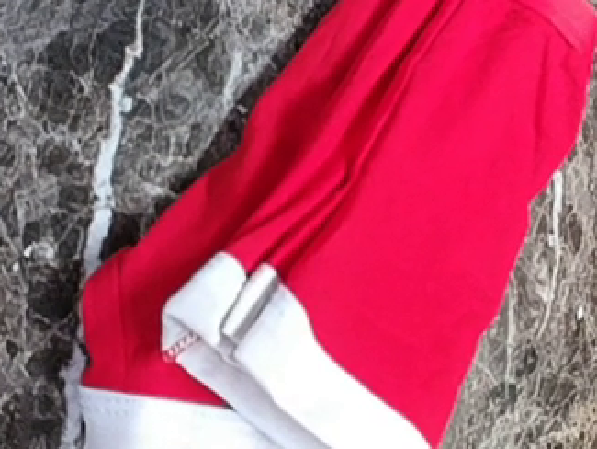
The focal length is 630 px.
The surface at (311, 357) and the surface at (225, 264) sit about 3.2 centimeters from each other.
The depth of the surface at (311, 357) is 15.6 centimeters.
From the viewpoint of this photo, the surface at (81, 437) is 16.4 centimeters away.
